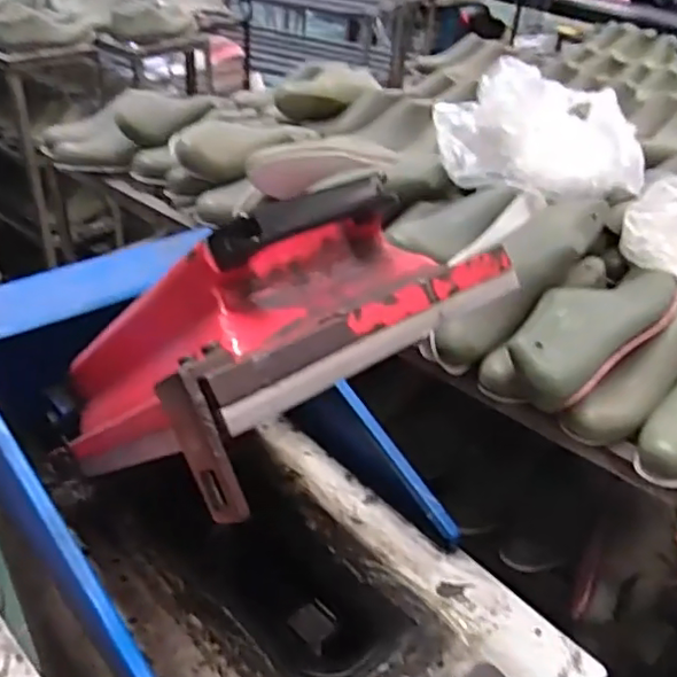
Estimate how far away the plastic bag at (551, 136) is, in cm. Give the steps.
Edges: (432, 120), (642, 147)
Physical span ≈ 27.0 cm
Span in the image = √((642 - 432)² + (147 - 120)²) = 212 px
Focal length ≈ 680 px
Distance = focal length · physical span / span in the image = 680 · 27.0 / 212 = 86.6 cm
